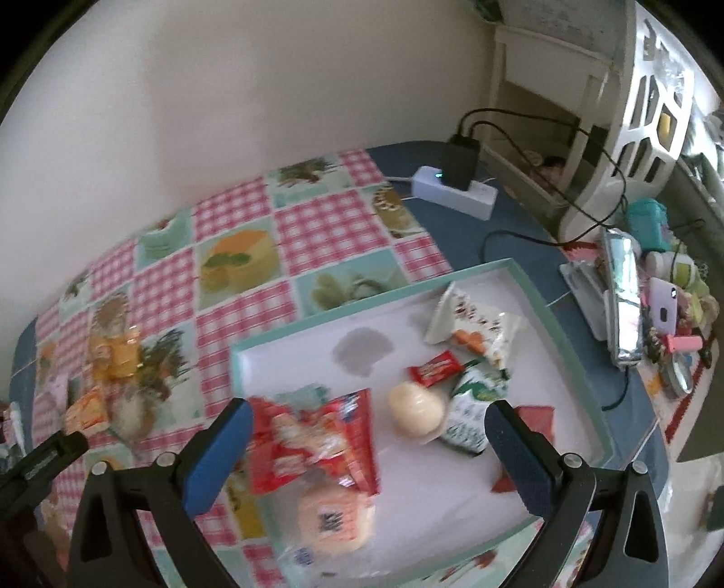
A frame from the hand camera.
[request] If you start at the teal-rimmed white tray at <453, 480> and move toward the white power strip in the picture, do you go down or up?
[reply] Up
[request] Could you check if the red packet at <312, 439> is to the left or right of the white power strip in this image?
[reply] Left
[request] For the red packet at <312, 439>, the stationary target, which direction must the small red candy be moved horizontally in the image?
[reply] Left
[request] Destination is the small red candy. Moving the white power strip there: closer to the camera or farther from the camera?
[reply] Closer
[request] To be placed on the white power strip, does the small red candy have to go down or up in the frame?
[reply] Up
